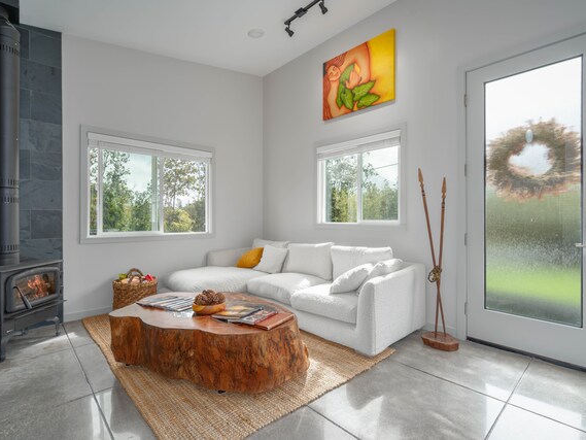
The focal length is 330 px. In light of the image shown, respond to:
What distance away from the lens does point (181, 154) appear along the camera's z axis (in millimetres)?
4450

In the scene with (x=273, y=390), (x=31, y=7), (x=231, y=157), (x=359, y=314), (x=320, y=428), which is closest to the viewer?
(x=320, y=428)

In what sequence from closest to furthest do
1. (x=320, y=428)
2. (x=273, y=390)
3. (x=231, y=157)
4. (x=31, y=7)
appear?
(x=320, y=428), (x=273, y=390), (x=31, y=7), (x=231, y=157)

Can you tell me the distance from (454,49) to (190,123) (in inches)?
127

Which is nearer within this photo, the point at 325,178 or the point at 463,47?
the point at 463,47

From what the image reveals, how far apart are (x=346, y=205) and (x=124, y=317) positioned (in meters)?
2.65

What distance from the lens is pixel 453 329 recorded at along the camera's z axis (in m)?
2.99

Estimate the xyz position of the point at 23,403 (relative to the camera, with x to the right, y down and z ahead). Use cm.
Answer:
(-163, 111, 200)

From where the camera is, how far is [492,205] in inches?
110

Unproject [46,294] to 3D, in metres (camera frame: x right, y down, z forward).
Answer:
(-2.25, 0.68, 3.04)

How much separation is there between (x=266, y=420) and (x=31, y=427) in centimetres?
126

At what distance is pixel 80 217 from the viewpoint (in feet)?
12.2

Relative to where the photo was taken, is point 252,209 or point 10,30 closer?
point 10,30

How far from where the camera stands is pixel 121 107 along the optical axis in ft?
13.0

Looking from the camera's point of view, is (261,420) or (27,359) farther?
(27,359)

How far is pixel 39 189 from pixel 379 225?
142 inches

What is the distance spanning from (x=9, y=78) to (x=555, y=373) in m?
4.90

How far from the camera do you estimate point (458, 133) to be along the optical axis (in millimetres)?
2945

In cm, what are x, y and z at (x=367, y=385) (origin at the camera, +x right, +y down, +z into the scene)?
(48, 108, 217)

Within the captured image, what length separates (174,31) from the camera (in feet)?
12.3

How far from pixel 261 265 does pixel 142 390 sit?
7.42 ft

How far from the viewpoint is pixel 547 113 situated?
2.50 meters

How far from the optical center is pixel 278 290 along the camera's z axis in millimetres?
3345
